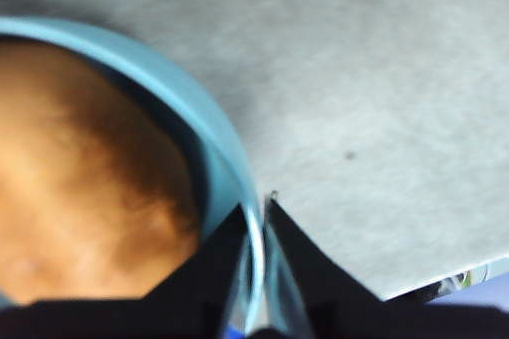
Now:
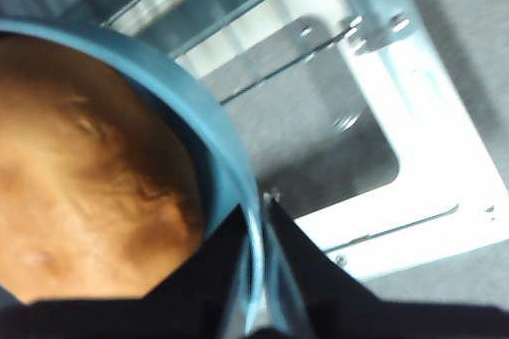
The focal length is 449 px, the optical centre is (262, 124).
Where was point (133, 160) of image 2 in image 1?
moved
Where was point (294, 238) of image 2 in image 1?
on the gripper
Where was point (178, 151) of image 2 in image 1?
moved
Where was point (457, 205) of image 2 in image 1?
out of view
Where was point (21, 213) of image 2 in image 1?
moved
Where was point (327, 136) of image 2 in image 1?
out of view
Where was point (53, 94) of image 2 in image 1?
moved
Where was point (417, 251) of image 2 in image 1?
out of view
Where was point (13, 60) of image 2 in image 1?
moved
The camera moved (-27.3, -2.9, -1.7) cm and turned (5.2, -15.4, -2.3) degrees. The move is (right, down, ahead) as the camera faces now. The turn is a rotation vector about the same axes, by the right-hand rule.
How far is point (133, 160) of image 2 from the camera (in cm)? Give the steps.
Match in image 1: it moved, so can't triangulate
Depth by eye: about 11.8 cm
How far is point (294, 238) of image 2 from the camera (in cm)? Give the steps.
Match in image 1: it moves with the camera, so can't triangulate
Depth by eye: about 10.5 cm
